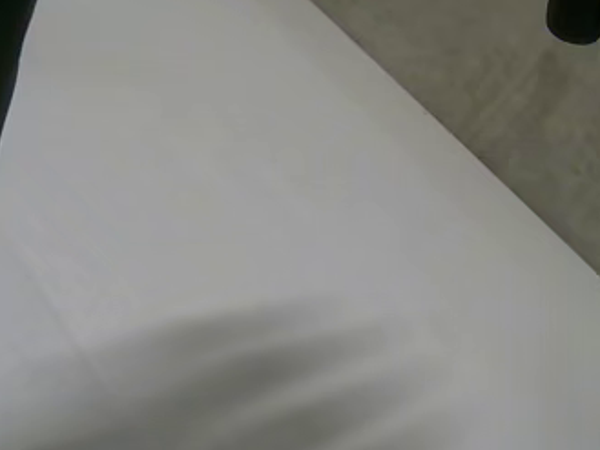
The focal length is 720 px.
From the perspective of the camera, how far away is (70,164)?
0.288 metres

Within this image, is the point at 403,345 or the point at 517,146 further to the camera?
the point at 517,146

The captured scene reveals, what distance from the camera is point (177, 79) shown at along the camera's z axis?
16.18 inches

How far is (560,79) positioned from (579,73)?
0.057 ft

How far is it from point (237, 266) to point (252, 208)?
2.03 inches

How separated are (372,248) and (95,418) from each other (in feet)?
0.694

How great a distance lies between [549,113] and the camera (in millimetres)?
670

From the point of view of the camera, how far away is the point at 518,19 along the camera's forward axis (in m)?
0.686

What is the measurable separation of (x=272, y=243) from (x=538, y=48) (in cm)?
45.7

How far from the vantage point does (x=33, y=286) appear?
0.227 m

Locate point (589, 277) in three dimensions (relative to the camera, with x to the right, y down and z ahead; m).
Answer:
(0.257, 0.047, 0.616)

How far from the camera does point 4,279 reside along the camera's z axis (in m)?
0.223

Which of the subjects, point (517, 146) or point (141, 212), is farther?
point (517, 146)

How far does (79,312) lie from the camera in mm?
229

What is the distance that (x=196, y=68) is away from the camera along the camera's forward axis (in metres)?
0.440

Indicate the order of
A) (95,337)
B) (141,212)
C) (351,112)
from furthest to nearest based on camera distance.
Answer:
(351,112)
(141,212)
(95,337)

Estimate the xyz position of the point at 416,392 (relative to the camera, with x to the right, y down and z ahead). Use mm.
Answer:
(50, 71, 301)

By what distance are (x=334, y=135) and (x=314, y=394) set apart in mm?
261

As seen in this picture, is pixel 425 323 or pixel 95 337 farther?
pixel 425 323

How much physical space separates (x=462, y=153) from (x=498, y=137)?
0.046 meters

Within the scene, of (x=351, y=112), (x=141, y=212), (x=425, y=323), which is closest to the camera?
(x=141, y=212)

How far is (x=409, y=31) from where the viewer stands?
2.488ft

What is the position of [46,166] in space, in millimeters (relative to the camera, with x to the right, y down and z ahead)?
(-95, -22, 279)
